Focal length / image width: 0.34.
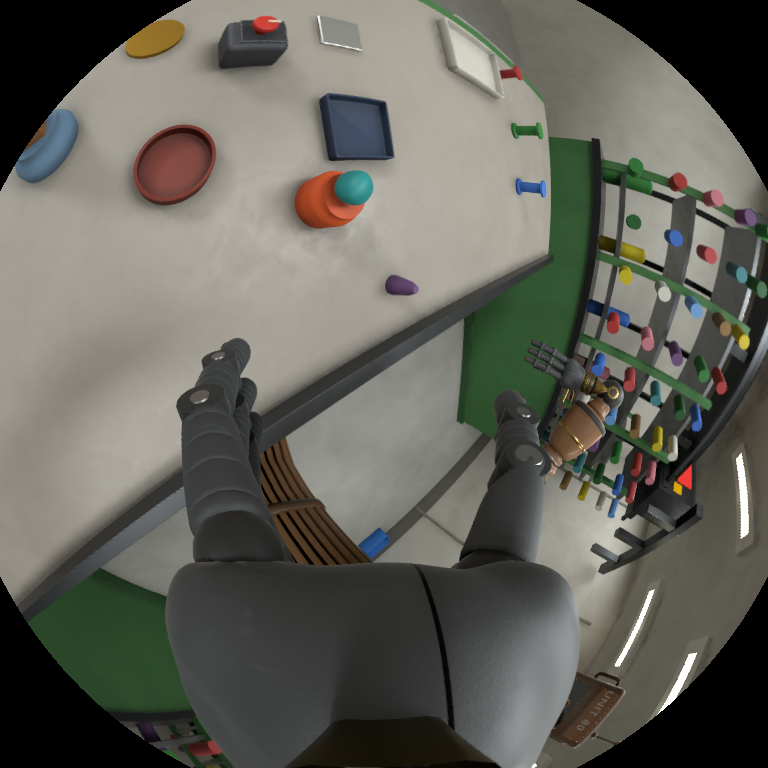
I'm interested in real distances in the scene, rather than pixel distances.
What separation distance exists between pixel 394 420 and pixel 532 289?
1672mm

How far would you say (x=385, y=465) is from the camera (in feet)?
8.476

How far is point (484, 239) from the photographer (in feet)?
2.266

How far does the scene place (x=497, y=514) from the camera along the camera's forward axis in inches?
2.57

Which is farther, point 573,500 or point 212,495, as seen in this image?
point 573,500

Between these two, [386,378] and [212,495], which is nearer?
[212,495]

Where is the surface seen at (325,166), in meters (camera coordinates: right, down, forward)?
(-0.094, -0.350, 0.306)

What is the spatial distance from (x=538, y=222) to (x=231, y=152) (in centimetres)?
134.6

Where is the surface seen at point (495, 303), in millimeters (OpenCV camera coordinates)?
(1019, -736, 2139)

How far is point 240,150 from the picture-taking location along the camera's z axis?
0.694ft

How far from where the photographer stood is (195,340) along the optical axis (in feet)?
0.982

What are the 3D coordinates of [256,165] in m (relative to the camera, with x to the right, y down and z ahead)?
(-0.179, -0.307, 0.240)

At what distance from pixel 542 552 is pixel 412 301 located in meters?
4.230

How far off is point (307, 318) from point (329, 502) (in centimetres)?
215.9

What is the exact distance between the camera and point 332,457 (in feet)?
6.394

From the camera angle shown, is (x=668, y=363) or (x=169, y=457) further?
(x=668, y=363)

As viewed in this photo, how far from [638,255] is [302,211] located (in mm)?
2213

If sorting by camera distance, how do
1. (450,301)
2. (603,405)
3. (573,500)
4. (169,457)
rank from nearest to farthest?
1. (169,457)
2. (603,405)
3. (450,301)
4. (573,500)

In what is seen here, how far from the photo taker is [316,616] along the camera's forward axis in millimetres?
22

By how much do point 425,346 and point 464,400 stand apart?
1.235 meters

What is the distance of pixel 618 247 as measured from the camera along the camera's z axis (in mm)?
1093

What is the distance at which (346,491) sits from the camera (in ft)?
7.513

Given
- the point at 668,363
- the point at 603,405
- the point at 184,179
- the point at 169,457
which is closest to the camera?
the point at 184,179
